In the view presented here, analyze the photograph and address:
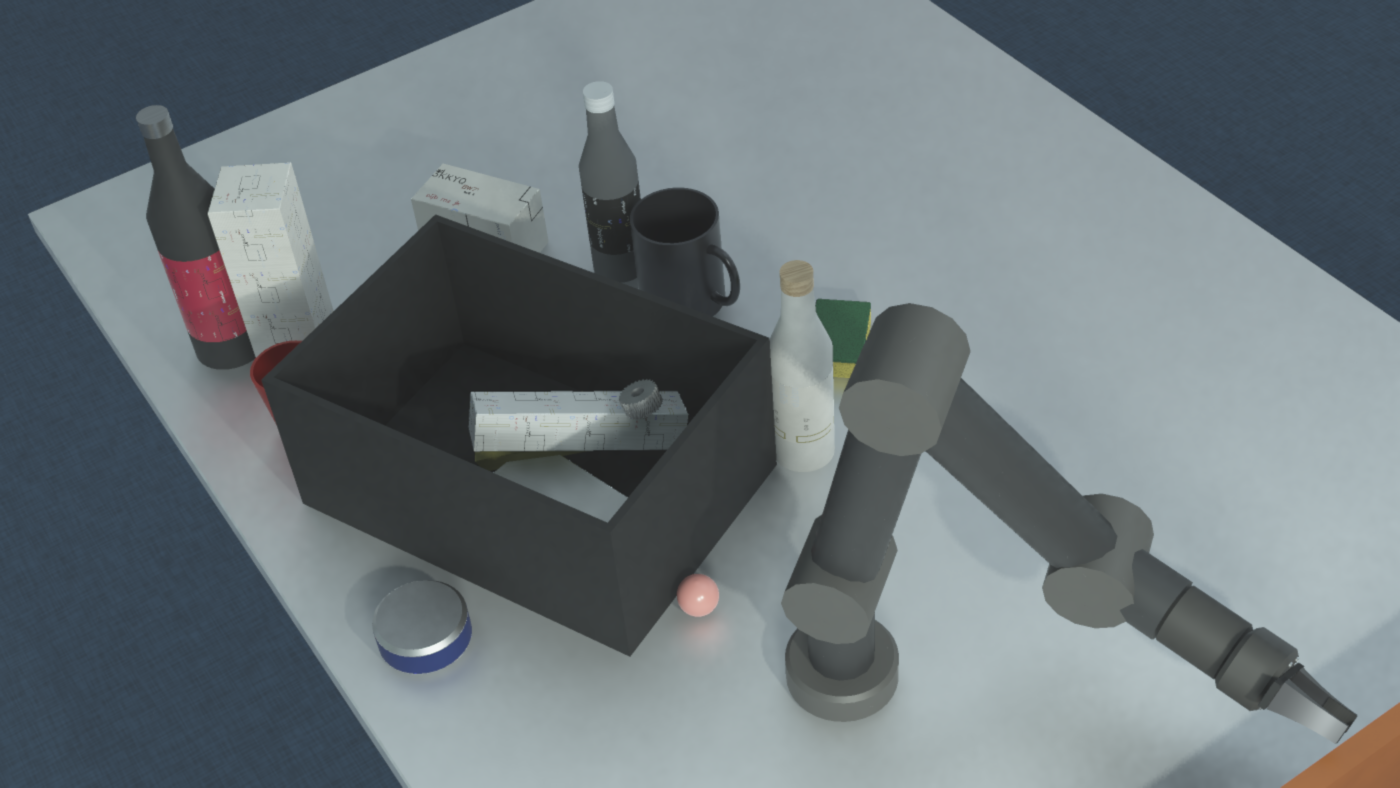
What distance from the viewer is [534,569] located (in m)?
1.619

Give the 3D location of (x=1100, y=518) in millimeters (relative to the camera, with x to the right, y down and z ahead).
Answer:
(316, 98, 1452)

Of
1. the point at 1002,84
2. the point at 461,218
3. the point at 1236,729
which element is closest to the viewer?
the point at 1236,729

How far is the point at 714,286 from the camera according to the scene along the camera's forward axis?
1.907m

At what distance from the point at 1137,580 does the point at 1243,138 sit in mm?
2041

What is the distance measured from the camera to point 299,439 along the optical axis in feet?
5.576

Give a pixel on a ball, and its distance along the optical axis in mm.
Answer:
[697, 595], 1629 mm

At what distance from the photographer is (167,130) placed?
1741 mm

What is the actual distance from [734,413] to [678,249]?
26.4 cm

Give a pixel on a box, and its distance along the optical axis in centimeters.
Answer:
(269, 253), 180.5 centimeters

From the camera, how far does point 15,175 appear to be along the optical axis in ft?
11.394

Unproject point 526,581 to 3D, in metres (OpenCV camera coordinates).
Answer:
(-0.155, 0.167, 1.641)

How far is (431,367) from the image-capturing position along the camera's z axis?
6.183 feet

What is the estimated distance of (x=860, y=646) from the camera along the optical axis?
5.010 feet

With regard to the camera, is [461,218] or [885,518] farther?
[461,218]

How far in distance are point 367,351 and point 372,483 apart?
15.9 cm

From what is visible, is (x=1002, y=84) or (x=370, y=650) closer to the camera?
(x=370, y=650)

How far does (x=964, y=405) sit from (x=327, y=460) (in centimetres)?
65.7

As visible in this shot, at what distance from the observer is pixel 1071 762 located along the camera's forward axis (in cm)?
152.2
